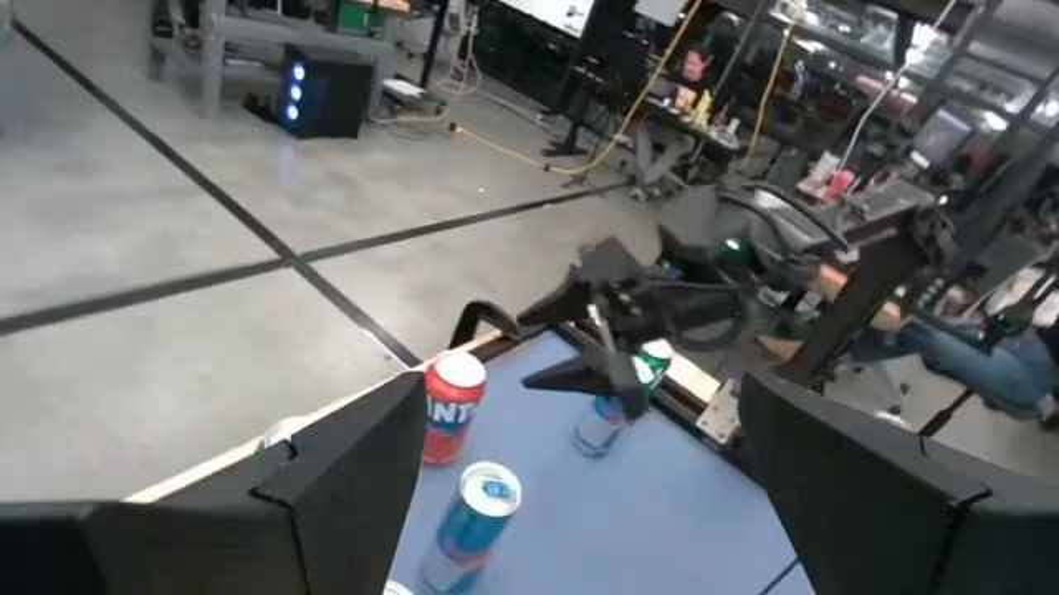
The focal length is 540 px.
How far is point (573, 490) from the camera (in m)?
0.634
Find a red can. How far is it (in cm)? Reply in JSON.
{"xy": [457, 371], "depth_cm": 53.8}
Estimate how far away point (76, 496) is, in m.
1.155
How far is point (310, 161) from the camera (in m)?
2.778
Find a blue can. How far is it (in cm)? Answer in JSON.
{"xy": [487, 498], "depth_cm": 42.3}
